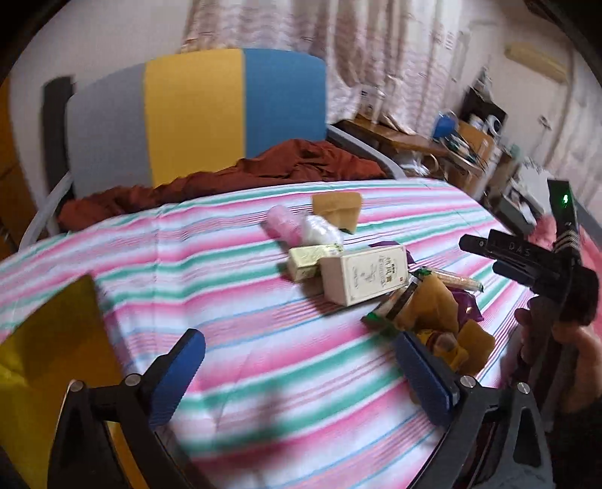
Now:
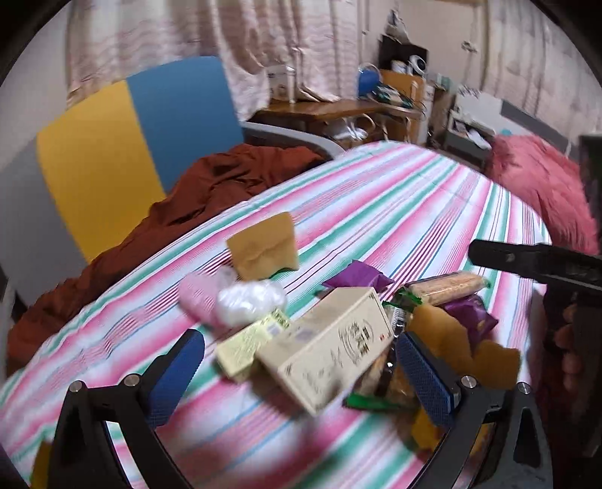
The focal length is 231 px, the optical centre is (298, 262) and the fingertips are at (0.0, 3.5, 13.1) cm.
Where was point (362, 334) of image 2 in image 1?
[391, 267]
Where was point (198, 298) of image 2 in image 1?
[285, 219]
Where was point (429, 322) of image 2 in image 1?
[432, 283]
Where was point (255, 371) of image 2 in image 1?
[310, 276]
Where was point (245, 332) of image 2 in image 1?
[314, 247]
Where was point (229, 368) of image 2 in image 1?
[297, 262]
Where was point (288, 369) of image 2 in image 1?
[346, 259]
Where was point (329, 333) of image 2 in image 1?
[373, 253]
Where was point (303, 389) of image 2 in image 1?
[349, 278]
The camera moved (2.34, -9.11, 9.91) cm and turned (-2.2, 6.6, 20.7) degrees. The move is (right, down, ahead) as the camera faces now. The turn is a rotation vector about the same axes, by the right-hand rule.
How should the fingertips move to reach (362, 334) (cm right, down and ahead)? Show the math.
Same point in image 1: (391, 267)
Lens distortion: small
Without the rotation = (391, 267) rotated by (2.2, -6.6, -20.7) degrees = (356, 231)
Shift in y = 231 − 334 = -103 px
Pixels from centre = 231 − 262 = -31 px
Depth = (focal length × move down − pixels from centre × move ahead) ÷ shift = (231 × (-9.11) − (-31) × 9.91) ÷ (-103) = (-2104.41 − (-307.21)) ÷ (-103) = -1797.2 ÷ (-103) = 17.4 cm
Right of the camera ≈ 5.1 cm
Down from the camera ≈ 5.8 cm
Offset = (right, down, depth) − fingertips = (5.1, 5.8, 17.4) − (0.0, 3.5, 13.1) = (5.1, 2.3, 4.3) cm
Between the fingers? no
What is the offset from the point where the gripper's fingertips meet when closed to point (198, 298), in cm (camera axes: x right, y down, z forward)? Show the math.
Same point in image 1: (285, 219)
Lens distortion: small
Without the rotation = (285, 219) rotated by (2.2, -6.6, -20.7) degrees = (242, 222)
Shift in y = 222 − 298 = -76 px
Pixels from centre = 222 − 262 = -40 px
Depth = (focal length × move down − pixels from centre × move ahead) ÷ shift = (231 × (-9.11) − (-40) × 9.91) ÷ (-76) = (-2104.41 − (-396.4)) ÷ (-76) = -1708.01 ÷ (-76) = 22.5 cm
Right of the camera ≈ -10.5 cm
Down from the camera ≈ 3.7 cm
Offset = (right, down, depth) − fingertips = (-10.5, 3.7, 22.5) − (0.0, 3.5, 13.1) = (-10.5, 0.2, 9.4) cm
Between the fingers? no
